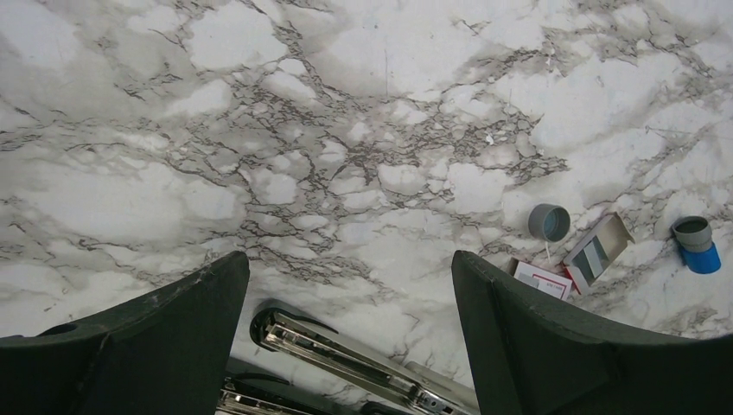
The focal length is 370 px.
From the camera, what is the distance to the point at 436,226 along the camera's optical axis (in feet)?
0.987

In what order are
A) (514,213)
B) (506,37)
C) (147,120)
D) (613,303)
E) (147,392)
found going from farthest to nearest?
(613,303), (514,213), (506,37), (147,120), (147,392)

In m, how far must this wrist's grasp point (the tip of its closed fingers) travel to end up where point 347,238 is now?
0.128

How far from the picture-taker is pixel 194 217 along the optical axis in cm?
24.0

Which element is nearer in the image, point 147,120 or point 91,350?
point 91,350

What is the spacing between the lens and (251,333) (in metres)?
0.238

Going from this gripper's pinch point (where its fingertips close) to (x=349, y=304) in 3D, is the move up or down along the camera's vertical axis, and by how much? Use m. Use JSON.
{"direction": "down", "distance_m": 0.052}

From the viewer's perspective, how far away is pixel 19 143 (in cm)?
20.5

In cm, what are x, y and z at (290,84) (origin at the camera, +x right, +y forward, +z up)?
(-5.3, 24.8, 8.5)

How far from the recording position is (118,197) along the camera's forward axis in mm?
224

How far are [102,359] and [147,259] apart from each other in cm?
19.4

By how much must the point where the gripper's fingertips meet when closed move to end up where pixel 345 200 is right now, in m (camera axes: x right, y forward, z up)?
(-0.011, 0.123, 0.027)

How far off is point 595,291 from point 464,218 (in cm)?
18.0

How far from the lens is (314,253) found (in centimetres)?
27.0

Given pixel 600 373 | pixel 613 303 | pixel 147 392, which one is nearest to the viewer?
pixel 600 373

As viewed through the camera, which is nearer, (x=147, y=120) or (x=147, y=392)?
(x=147, y=392)

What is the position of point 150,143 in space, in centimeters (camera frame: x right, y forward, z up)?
(-13.3, 22.6, 4.2)

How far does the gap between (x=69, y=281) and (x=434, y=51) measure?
0.935 feet

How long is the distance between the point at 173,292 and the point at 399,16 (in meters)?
0.243

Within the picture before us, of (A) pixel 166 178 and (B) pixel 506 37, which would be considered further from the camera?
(B) pixel 506 37

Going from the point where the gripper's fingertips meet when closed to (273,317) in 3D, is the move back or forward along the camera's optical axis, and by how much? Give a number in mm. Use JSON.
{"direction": "forward", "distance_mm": 89}

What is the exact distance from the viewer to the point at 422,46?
0.274 m

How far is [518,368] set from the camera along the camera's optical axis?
3.47 inches

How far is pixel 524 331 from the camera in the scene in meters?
0.084

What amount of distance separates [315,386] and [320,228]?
12.3cm

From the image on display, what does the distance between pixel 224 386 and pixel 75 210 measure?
0.139m

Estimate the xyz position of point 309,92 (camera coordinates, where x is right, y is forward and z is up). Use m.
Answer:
(-0.041, 0.252, 0.080)
